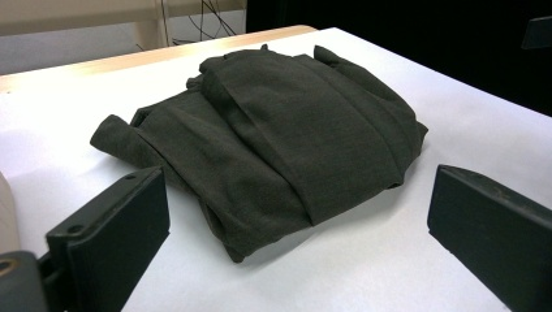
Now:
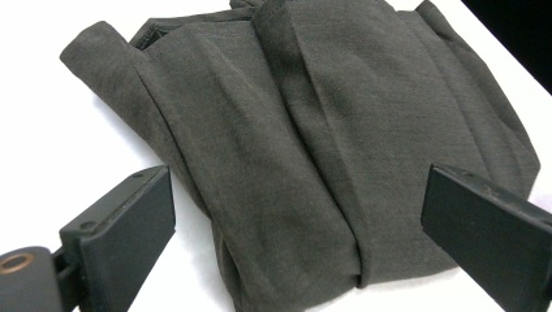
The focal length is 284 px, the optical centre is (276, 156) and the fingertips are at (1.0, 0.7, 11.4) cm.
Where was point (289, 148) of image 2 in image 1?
[236, 148]
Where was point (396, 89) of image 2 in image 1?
[292, 96]
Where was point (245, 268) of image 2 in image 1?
[223, 216]
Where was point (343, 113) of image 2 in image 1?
[264, 119]
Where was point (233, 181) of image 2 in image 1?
[207, 176]
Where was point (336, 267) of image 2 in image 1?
[283, 204]
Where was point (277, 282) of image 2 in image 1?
[246, 219]
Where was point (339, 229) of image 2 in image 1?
[276, 180]
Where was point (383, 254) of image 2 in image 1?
[312, 189]
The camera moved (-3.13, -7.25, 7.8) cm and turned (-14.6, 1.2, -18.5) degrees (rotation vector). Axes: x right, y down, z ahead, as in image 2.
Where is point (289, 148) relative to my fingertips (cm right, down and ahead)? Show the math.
In image 1: (236, 148)
Lens distortion: small
Without the rotation = (236, 148) rotated by (14.6, -1.2, 18.5) degrees = (245, 60)
Shift in y = 60 − 148 = -88 px
Pixels from centre = 60 − 156 = -96 px
Depth = (focal length × move down − pixels from centre × move ahead) ÷ shift = (284 × (-7.25) − (-96) × 7.8) ÷ (-88) = (-2059 − (-748.8)) ÷ (-88) = -1310.2 ÷ (-88) = 14.9 cm
Right of the camera = (x − centre x) × depth ÷ focal length = (289 − 276) × 14.9 ÷ 284 = 0.7 cm
Down from the camera = (y − centre y) × depth ÷ focal length = (148 − 156) × 14.9 ÷ 284 = -0.4 cm
Offset = (right, down, depth) − fingertips = (0.7, -0.4, 14.9) − (1.0, 0.7, 11.4) = (-0.3, -1.1, 3.5) cm
Between the fingers? no
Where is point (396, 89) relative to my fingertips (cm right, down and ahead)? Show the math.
In image 1: (292, 96)
Lens distortion: small
Without the rotation = (292, 96) rotated by (14.6, -1.2, 18.5) degrees = (319, 24)
Shift in x = 319 − 396 = -77 px
Pixels from centre = 319 − 276 = 43 px
Depth = (focal length × move right − pixels from centre × move ahead) ÷ shift = (284 × (-3.13) − 43 × 7.8) ÷ (-77) = (-888.92 − 335.4) ÷ (-77) = -1224.32 ÷ (-77) = 15.9 cm
Right of the camera = (x − centre x) × depth ÷ focal length = (396 − 276) × 15.9 ÷ 284 = 6.7 cm
Down from the camera = (y − centre y) × depth ÷ focal length = (89 − 156) × 15.9 ÷ 284 = -3.8 cm
Offset = (right, down, depth) − fingertips = (6.7, -3.8, 15.9) − (1.0, 0.7, 11.4) = (5.7, -4.5, 4.5) cm
Between the fingers? no
